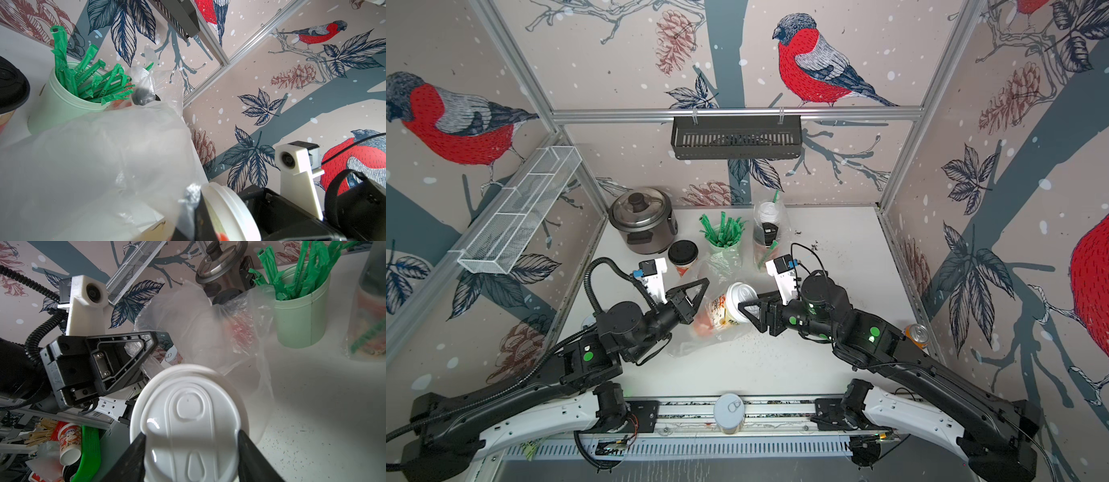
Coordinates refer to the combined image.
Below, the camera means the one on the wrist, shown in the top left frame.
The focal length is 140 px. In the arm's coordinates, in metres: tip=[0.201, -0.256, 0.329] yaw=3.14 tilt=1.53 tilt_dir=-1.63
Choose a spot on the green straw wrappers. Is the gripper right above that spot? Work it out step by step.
Green straw wrappers: at (98, 83)
Spot straight below the gripper: (192, 194)
Error right in the image ~ -0.123 m
Error up in the image ~ 0.181 m
Image right, in the arm's axes = (cos(yaw), sin(yaw)) = (cos(3.14), sin(3.14)) = (-1.000, 0.002)
Image up, in the arm's axes = (-sin(yaw), cos(yaw)) = (-0.002, -1.000)
Move = error right * image right + error up * image up = -0.123 * (-1.000, 0.002) + 0.181 * (-0.002, -1.000) = (0.123, -0.181) m
New position = tip + move = (0.201, -0.256) + (0.123, -0.181) = (0.324, -0.437) m
Distance to move = sqrt(0.123**2 + (-0.181)**2) = 0.219 m
Lined up (within 0.02 m)? 0.219 >= 0.02, so no
